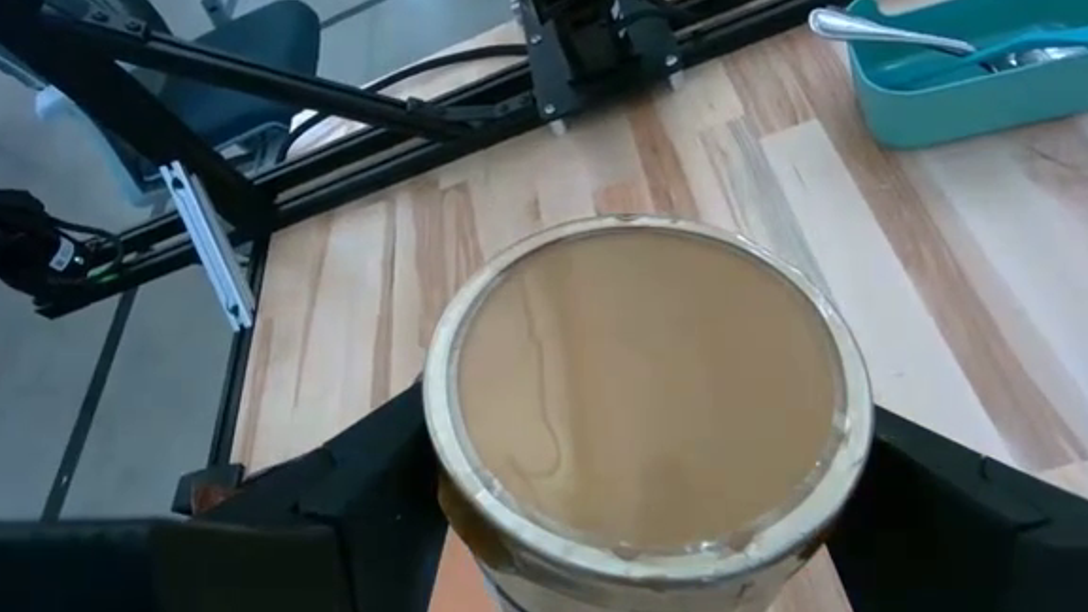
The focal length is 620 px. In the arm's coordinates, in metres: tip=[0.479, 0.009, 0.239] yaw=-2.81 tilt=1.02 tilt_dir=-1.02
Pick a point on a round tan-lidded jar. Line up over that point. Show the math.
Round tan-lidded jar: pixel (643, 418)
Spot straight below the gripper: (635, 401)
Offset right in the image ≈ 0.007 m
Offset up in the image ≈ -0.014 m
Image right, in the arm's axes = (cos(yaw), sin(yaw)) = (cos(-2.81), sin(-2.81)) = (-0.946, -0.326)
Image up, in the arm's axes = (-sin(yaw), cos(yaw)) = (0.326, -0.946)
Move = offset right × image right + offset up × image up = 0.007 × (-0.946, -0.326) + (-0.014) × (0.326, -0.946) = (-0.011, 0.011) m
Goal = tip + move = (0.479, 0.009) + (-0.011, 0.011) = (0.468, 0.020) m
Distance to move = √((-0.011)² + 0.011²) = 0.016 m
Lined up already (within 0.02 m)? 0.016 < 0.02, so yes
